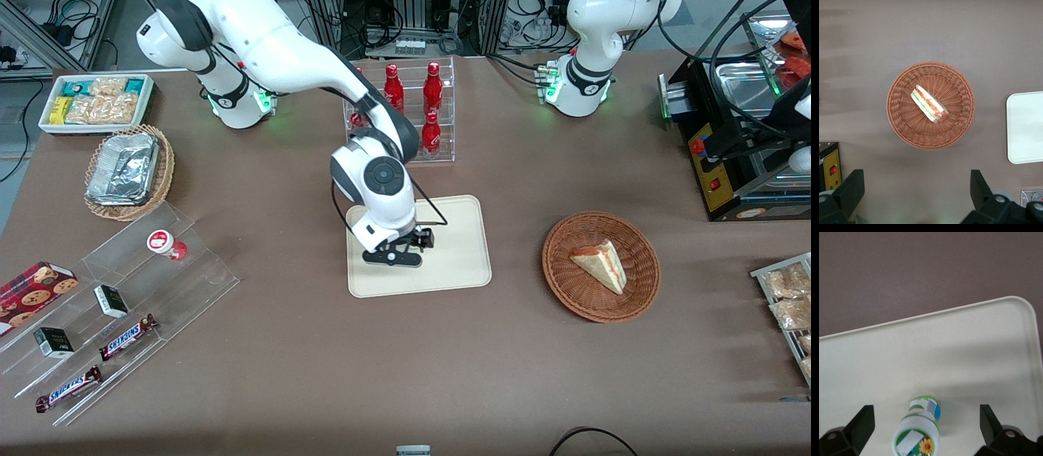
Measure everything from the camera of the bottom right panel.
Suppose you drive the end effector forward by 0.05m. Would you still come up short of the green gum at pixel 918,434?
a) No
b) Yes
a
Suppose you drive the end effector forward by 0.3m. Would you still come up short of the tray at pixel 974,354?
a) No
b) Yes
a
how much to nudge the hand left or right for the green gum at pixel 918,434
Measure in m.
left by 0.014m
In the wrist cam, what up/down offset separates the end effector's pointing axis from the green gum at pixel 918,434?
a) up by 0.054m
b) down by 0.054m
b
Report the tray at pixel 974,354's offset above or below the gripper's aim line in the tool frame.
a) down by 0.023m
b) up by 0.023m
b
